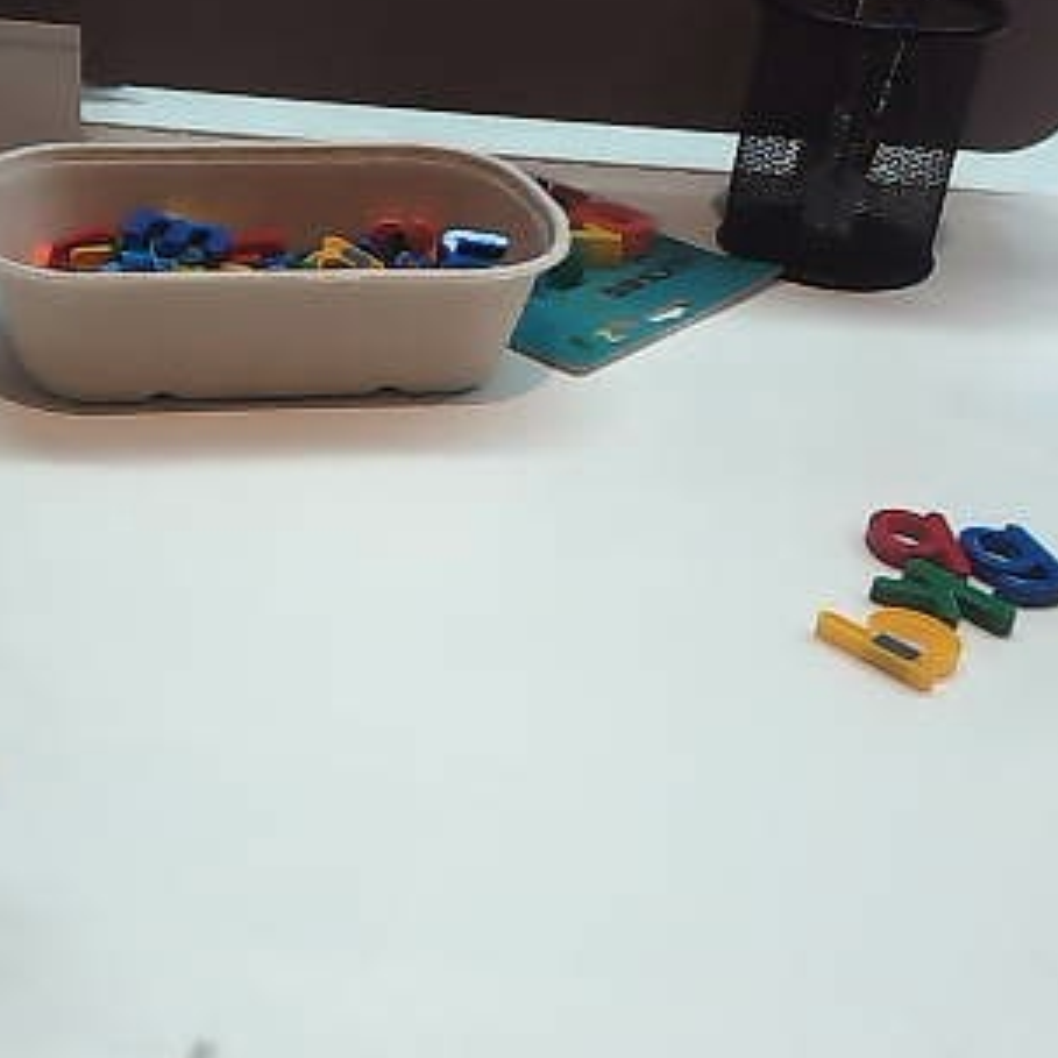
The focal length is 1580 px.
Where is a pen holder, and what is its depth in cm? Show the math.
Pixel: (860, 92)
Edges: (747, 113), (957, 146)
Size in the image = sqrt((957 - 747)^2 + (146 - 113)^2) = 213 px
Physical size ≈ 7.6 cm
Depth = focal length * physical size / size in the image = 1580 * 7.6 / 213 = 56.4 cm
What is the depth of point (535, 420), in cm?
48.9
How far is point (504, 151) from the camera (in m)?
0.705
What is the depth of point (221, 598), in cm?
39.4
